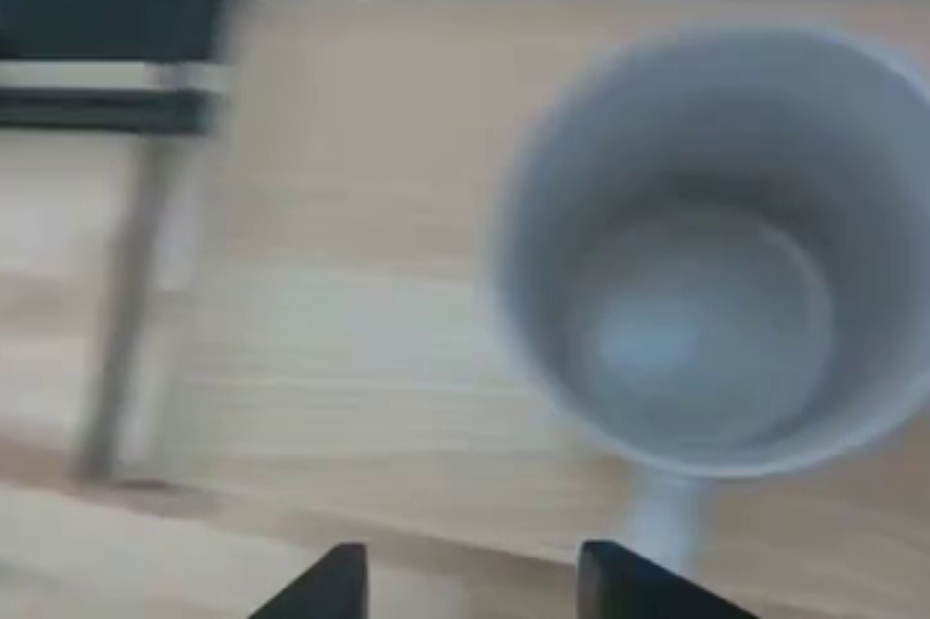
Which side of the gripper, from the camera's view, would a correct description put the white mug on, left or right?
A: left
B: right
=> B
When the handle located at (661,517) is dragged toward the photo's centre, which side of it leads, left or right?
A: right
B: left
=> B
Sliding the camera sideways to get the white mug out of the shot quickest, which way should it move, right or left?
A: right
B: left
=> B
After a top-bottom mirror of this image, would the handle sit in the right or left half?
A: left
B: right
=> B
